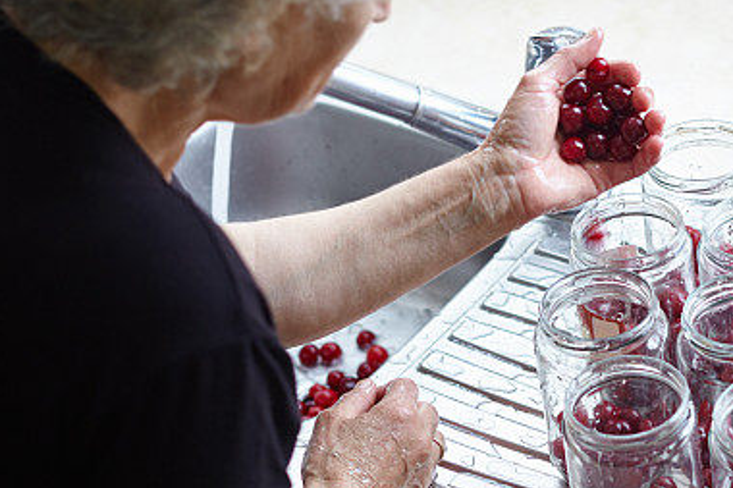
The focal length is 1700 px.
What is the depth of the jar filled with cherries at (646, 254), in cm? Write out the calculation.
Edges: (668, 202), (669, 360)
Actual size ≈ 14.1 cm
Apparent size = √((669 - 668)² + (360 - 202)²) = 158 px
Distance from the camera = focal length · actual size / apparent size = 1700 · 14.1 / 158 = 151.7 cm
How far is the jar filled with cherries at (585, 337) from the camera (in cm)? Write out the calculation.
Edges: (562, 276), (562, 473)
Actual size ≈ 16.4 cm
Apparent size = 473 - 276 = 197 px
Distance from the camera = focal length · actual size / apparent size = 1700 · 16.4 / 197 = 141.5 cm
